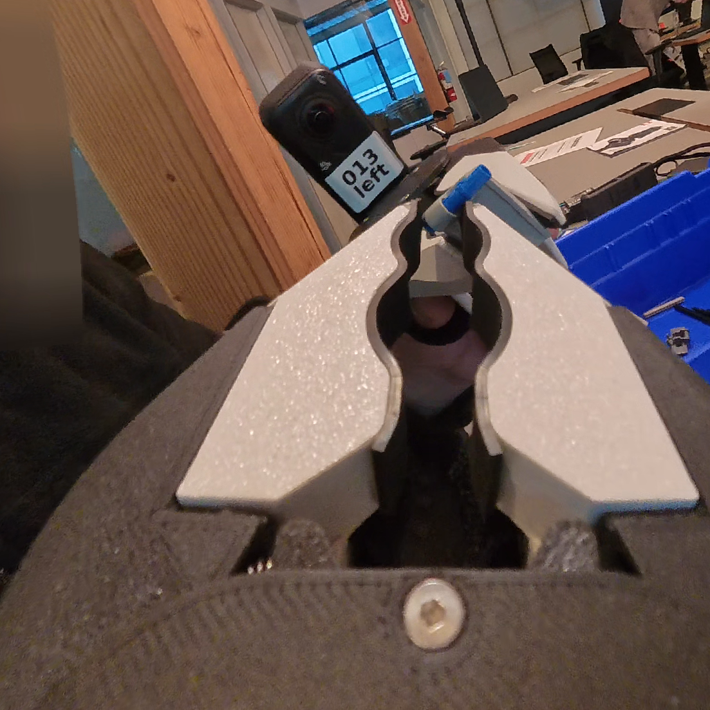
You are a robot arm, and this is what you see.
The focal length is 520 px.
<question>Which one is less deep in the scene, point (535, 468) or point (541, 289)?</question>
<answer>Point (535, 468).</answer>
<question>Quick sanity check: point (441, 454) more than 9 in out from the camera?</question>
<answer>Yes.</answer>
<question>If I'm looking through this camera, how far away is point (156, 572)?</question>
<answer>Around 2.6 in.</answer>
